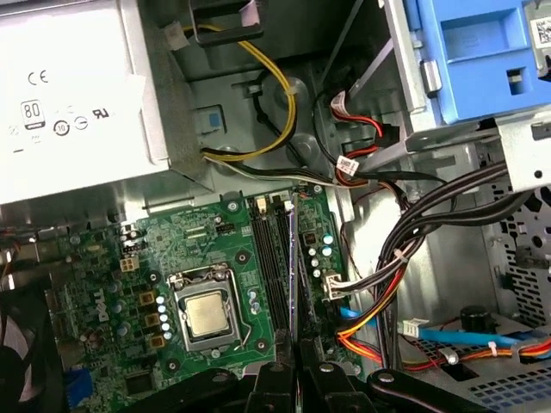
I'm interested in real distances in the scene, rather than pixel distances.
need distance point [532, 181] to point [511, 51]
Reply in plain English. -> Measured in 3D, the distance from point [532, 181] to point [511, 51] is 2.2 inches.
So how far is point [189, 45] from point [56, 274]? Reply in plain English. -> Measured in 3D, the distance from point [189, 45] to point [56, 274] is 8.3 inches.
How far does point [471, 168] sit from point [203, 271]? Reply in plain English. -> From point [203, 271] to point [471, 168] it is 8.8 inches.
